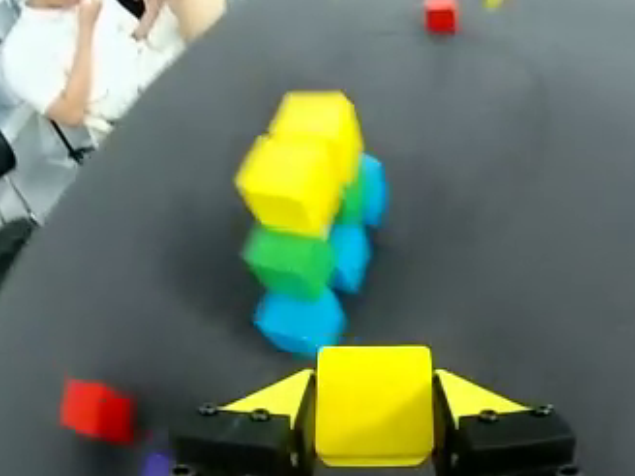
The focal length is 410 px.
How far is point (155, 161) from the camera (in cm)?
33.8
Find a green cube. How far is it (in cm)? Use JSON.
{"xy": [291, 266], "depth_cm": 17.9}
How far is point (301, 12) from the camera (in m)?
0.470
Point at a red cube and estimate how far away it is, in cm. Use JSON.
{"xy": [97, 411], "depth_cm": 17.6}
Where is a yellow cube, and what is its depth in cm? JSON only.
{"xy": [287, 182], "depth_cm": 16.8}
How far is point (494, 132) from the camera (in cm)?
29.2
